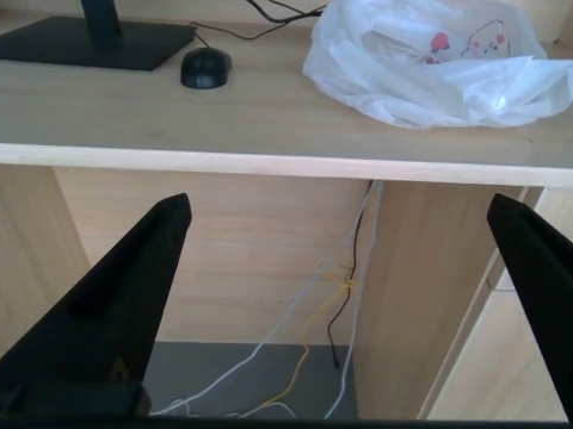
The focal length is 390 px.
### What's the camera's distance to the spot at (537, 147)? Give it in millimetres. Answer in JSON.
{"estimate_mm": 334}

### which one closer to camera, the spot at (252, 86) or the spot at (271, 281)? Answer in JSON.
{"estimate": "spot at (252, 86)"}

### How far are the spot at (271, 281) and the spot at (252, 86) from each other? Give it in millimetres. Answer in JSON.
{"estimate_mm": 714}

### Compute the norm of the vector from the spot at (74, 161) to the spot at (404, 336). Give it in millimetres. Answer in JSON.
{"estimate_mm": 585}

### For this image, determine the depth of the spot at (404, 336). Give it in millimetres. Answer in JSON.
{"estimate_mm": 678}

